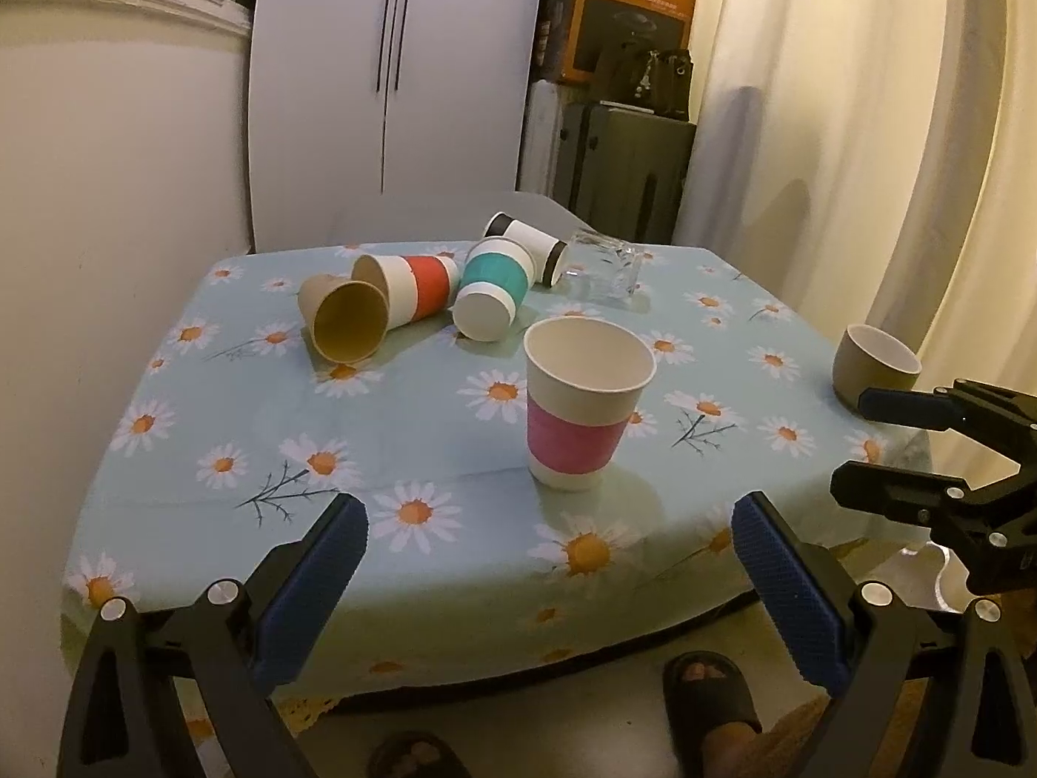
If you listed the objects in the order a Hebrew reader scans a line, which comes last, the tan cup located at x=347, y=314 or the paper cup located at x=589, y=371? the tan cup
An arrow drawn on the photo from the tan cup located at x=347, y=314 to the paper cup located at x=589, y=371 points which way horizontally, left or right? right
